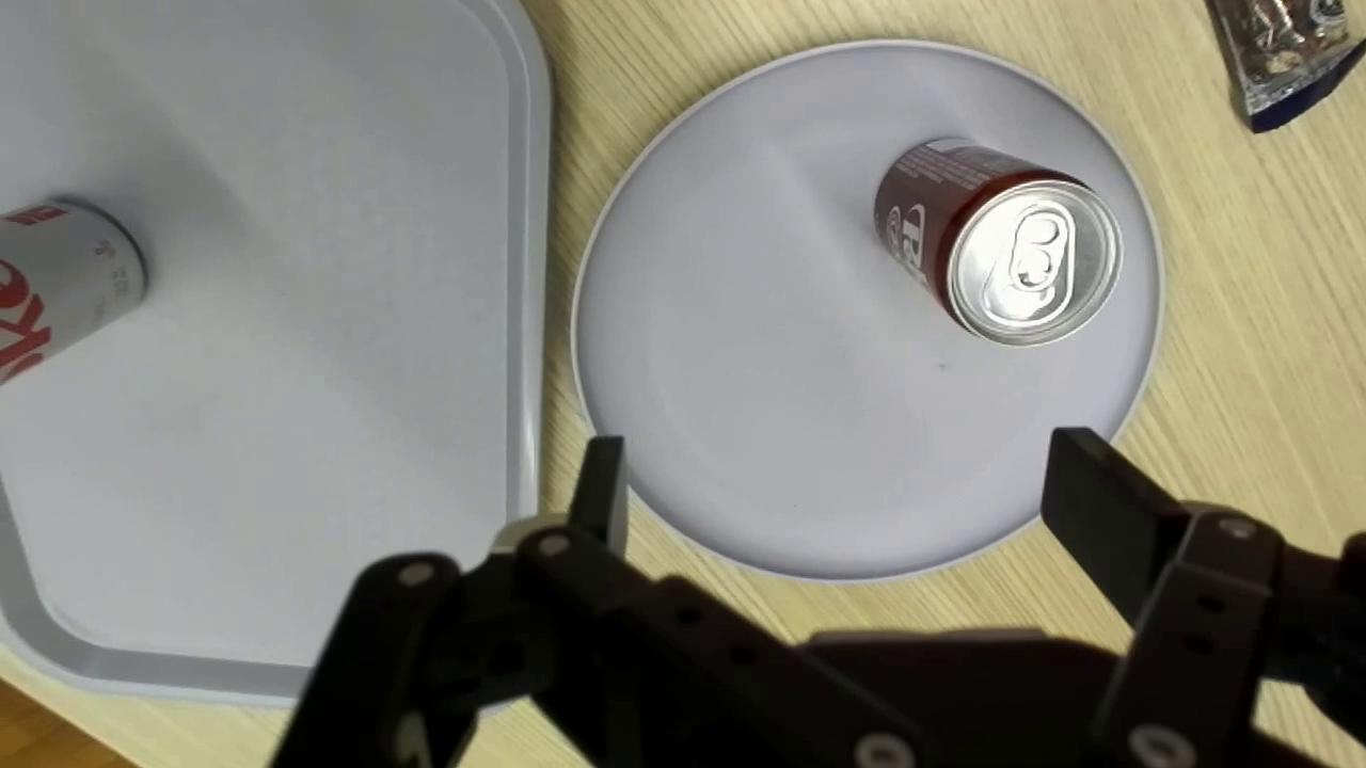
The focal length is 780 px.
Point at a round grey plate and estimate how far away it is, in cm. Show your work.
Location: (837, 428)
Endpoints: (662, 517), (1066, 99)
Span in pixels = √((1066 − 662)² + (517 − 99)²) = 581 px
Physical span ≈ 26.1 cm
Distance = focal length × physical span ÷ span in pixels = 780 × 26.1 ÷ 581 = 35.0 cm
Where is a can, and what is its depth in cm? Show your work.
Location: (994, 225)
Endpoints: (966, 327), (1022, 160)
Span in pixels = √((1022 − 966)² + (327 − 160)²) = 176 px
Physical span ≈ 5.4 cm
Distance = focal length × physical span ÷ span in pixels = 780 × 5.4 ÷ 176 = 23.9 cm
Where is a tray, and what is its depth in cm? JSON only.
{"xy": [282, 433], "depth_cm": 39.5}
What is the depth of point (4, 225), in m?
0.306
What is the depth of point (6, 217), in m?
0.315
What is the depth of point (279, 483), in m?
0.409
